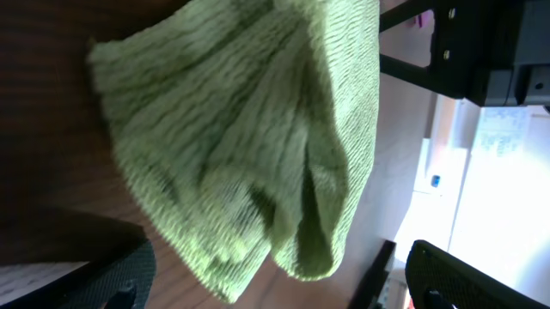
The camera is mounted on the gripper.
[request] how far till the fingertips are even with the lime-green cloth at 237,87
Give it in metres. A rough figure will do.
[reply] about 0.03 metres
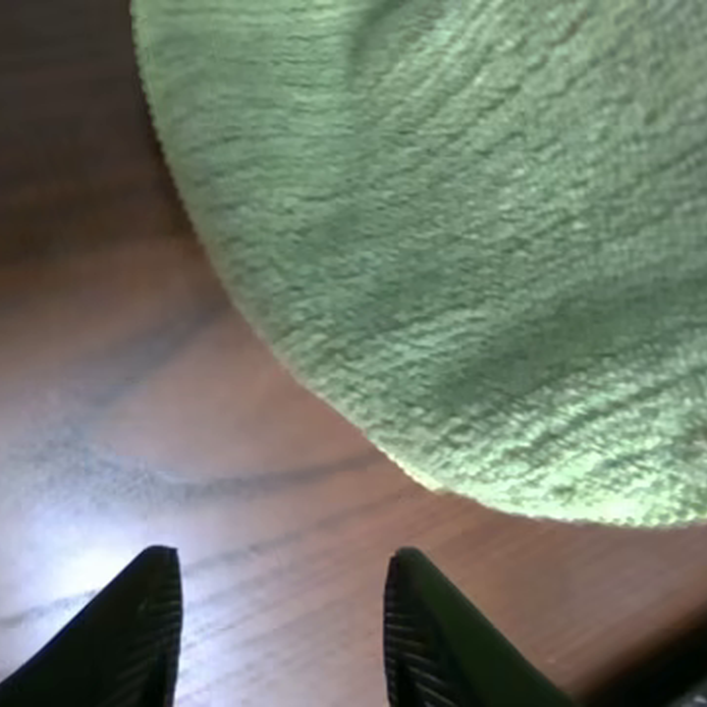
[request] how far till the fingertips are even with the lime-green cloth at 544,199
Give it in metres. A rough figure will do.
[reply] about 0.05 metres
